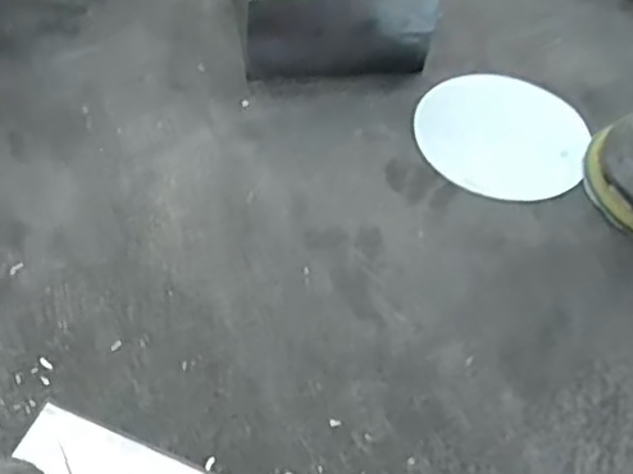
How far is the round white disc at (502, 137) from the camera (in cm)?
49.9
